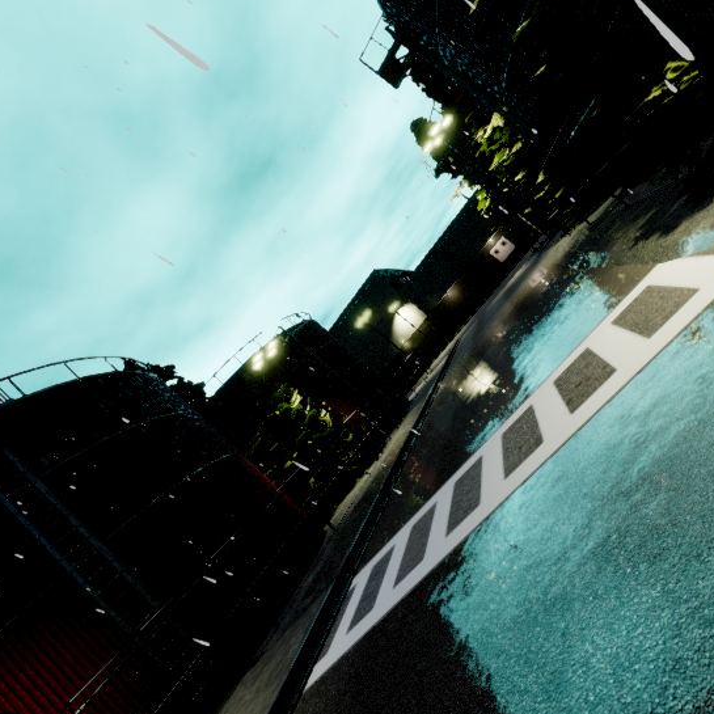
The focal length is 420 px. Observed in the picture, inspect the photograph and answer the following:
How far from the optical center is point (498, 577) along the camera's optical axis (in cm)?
460

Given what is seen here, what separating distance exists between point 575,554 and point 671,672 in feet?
4.61

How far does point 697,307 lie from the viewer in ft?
15.9

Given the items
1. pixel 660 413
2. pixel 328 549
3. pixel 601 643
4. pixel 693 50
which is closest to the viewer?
pixel 601 643

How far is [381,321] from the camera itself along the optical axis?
65.2m

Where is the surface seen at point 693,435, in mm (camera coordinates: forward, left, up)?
(3435, -2812, -649)

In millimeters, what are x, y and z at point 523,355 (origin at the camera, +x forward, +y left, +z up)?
(11483, -4638, 57)

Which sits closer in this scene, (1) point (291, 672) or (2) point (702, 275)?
(2) point (702, 275)

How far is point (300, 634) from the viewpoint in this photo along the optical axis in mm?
9623

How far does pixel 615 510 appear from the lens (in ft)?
12.0

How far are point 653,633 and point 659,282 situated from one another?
5716 millimetres

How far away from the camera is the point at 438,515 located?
315 inches

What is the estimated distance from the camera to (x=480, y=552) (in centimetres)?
540

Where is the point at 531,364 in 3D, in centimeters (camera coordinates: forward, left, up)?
(997, -421, -17)

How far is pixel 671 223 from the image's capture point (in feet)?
25.4

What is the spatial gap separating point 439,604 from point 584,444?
2.68 metres

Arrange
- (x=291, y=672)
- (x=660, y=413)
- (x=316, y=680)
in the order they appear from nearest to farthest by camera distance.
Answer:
(x=660, y=413)
(x=316, y=680)
(x=291, y=672)

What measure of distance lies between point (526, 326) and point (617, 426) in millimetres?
10540

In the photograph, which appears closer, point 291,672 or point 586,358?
point 586,358

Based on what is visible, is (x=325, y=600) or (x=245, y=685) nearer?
(x=325, y=600)

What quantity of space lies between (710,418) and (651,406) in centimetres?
88

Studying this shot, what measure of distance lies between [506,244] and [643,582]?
64.5 meters

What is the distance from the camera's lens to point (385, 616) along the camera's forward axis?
671cm
